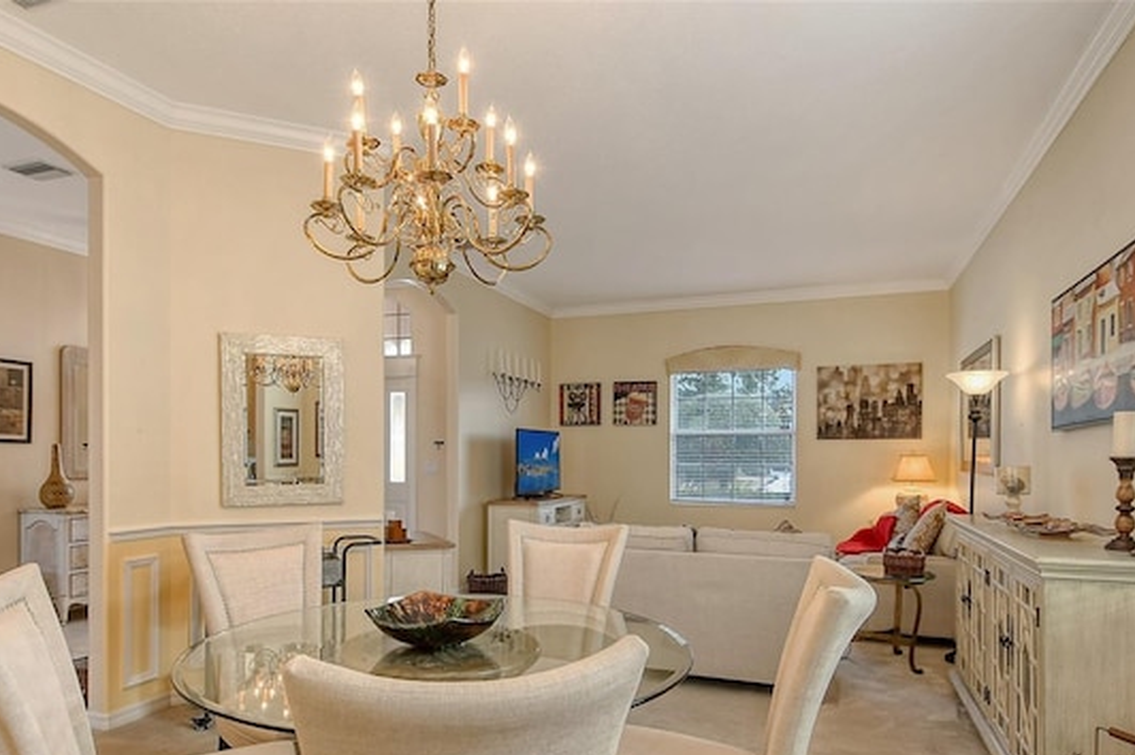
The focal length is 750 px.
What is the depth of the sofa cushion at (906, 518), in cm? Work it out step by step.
Opposite edges: (910, 494), (903, 534)
True span ≈ 31.8 cm
Span in pixels = √((910 − 903)² + (534 − 494)²) = 41 px
Depth = focal length × true span / span in pixels = 750 × 31.8 / 41 = 581.7 cm
